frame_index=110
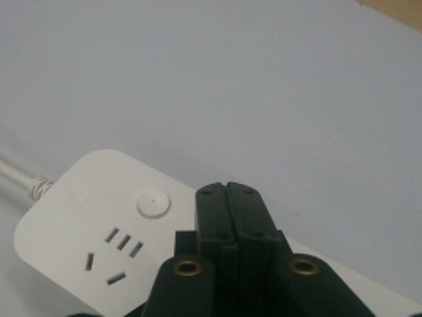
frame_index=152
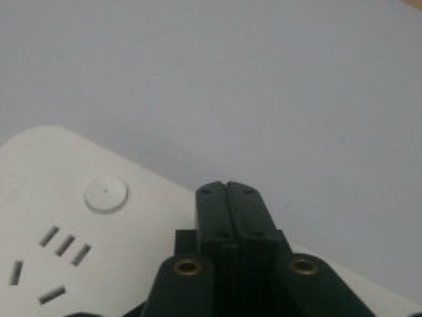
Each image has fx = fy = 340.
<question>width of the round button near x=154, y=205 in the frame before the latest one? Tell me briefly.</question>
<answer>Just about 1.4 cm.</answer>
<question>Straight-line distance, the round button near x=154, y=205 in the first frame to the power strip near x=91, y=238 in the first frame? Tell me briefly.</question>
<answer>~3.1 cm</answer>
